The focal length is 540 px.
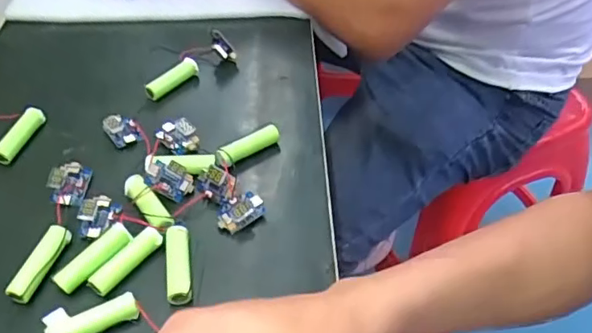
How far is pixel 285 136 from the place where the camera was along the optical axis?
42.2 centimetres

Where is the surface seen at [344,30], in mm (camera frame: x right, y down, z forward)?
(47, -132, 524)

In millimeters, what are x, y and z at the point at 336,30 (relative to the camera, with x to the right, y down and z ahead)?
(40, -134, 533)

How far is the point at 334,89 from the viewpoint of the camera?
4.941 ft

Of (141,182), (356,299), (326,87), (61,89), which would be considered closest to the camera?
(356,299)

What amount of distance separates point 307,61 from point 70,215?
0.243 m

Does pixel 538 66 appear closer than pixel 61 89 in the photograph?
No

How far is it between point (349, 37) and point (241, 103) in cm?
14.4

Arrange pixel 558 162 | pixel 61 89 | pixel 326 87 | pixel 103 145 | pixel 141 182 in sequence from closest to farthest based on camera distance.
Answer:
1. pixel 141 182
2. pixel 103 145
3. pixel 61 89
4. pixel 558 162
5. pixel 326 87

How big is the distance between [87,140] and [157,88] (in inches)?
2.74

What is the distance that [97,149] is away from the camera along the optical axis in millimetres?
417

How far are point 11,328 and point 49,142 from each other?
154 mm

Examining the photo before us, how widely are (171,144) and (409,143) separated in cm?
35.7

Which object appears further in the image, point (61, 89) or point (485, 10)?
point (485, 10)

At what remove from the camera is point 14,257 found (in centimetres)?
34.5

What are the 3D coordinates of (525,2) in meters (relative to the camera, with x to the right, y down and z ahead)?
(0.272, -0.194, 0.641)

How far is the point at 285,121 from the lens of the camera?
1.430 feet

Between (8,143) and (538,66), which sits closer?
(8,143)

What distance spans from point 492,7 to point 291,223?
43.8 centimetres

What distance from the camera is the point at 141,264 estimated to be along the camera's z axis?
0.339 m

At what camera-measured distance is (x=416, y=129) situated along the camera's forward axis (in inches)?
27.23

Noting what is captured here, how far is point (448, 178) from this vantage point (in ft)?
2.372

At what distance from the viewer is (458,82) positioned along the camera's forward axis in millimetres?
719
